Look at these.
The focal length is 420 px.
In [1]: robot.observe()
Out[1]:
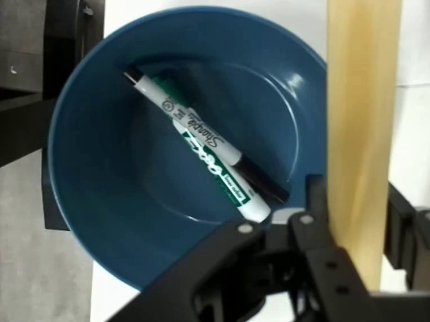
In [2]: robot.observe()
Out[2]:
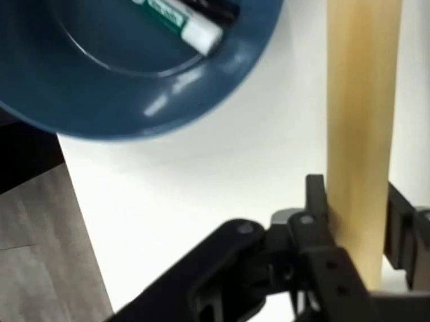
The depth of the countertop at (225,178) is 27.3 cm.
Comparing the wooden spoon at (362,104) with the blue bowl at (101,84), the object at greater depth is the blue bowl.
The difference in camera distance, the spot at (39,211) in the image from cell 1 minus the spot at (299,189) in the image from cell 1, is 110.1 cm.
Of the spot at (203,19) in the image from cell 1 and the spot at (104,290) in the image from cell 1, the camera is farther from the spot at (104,290) in the image from cell 1.
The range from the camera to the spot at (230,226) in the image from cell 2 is 12.1 cm.
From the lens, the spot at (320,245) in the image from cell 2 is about 10.6 cm away.
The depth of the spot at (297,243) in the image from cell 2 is 11.1 cm.
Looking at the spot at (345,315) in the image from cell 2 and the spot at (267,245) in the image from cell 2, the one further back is the spot at (267,245) in the image from cell 2.
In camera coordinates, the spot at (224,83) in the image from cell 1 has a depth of 28.0 cm.
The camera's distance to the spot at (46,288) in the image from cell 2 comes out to 140.7 cm.
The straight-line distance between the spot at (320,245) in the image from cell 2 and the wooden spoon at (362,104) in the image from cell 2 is 4.3 cm.
